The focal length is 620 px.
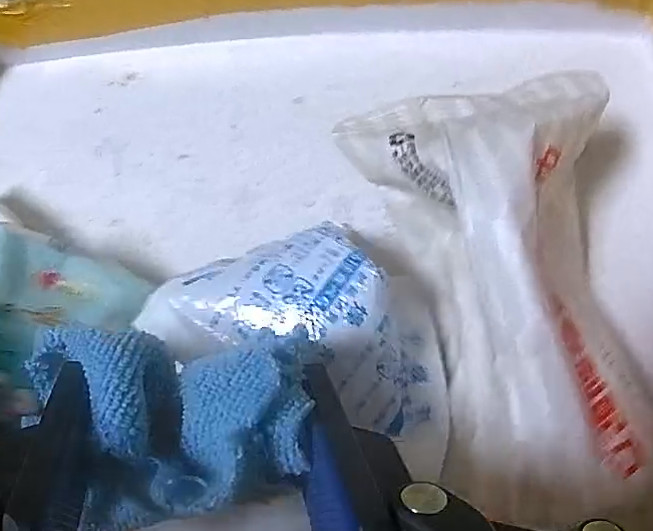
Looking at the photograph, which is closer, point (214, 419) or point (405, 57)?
point (214, 419)

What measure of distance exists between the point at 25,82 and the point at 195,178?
0.351 feet

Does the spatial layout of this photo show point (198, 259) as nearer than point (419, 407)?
No

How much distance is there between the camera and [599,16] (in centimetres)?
18.8

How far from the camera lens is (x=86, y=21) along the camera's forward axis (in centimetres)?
22.0

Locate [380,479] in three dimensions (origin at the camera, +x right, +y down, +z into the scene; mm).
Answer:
(9, 32, 91)

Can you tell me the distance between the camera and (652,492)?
12.4 cm

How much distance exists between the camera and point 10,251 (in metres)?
0.161

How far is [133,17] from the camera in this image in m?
0.218

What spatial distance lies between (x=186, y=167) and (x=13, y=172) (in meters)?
0.077

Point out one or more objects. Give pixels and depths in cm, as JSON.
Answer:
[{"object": "blue cloth", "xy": [187, 429], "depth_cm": 10.7}]

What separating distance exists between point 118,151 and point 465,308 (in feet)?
0.462

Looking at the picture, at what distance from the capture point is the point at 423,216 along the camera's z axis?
150mm

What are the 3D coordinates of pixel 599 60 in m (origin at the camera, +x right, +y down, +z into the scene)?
(0.098, -0.067, 0.191)

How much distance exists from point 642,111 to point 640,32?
0.032 metres

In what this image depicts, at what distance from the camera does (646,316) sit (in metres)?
0.157

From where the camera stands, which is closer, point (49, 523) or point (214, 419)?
point (49, 523)

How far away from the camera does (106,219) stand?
20.4 cm
